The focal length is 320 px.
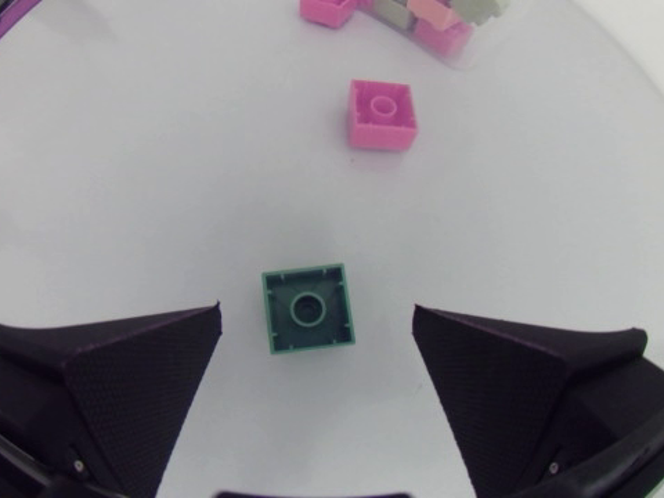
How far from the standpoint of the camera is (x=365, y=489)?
0.115 metres

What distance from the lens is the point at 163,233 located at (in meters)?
0.139

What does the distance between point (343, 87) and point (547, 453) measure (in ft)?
0.622

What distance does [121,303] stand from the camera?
128mm

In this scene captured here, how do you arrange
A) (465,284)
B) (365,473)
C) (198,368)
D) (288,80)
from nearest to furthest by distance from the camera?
1. (198,368)
2. (365,473)
3. (465,284)
4. (288,80)

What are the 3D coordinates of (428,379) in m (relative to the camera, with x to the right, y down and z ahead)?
(0.044, 0.060, 0.131)

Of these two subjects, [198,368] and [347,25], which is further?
[347,25]

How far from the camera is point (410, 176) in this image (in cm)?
15.7

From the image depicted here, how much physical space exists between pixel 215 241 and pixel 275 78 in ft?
0.347

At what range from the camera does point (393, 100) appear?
150mm

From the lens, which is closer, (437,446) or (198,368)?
(198,368)

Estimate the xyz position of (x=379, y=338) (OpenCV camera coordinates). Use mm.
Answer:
(21, 40, 135)

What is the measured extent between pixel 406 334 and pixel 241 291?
76 millimetres

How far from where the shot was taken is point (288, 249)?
0.142 metres

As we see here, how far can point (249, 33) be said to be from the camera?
7.04 inches

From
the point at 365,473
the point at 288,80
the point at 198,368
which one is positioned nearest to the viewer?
the point at 198,368

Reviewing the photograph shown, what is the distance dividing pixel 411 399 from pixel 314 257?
0.079 metres

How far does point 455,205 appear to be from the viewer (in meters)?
0.155

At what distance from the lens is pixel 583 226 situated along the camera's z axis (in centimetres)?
16.0

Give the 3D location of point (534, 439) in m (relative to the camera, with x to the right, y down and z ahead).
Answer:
(0.038, 0.036, 0.042)

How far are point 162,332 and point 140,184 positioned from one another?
0.114 m

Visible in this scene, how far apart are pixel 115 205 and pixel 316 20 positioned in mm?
180

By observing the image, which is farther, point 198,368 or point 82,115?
point 82,115
